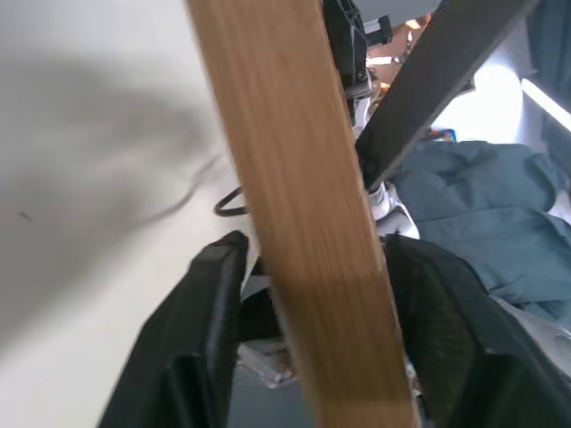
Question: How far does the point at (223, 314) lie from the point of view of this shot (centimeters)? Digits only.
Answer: 7.0

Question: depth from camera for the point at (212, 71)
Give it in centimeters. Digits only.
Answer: 8.3

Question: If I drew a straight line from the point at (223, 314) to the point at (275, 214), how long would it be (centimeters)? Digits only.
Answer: 2.7

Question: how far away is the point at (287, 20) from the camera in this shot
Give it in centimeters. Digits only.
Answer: 7.9

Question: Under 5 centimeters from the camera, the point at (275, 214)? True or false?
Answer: false

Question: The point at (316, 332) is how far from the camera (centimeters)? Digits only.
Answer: 8.7

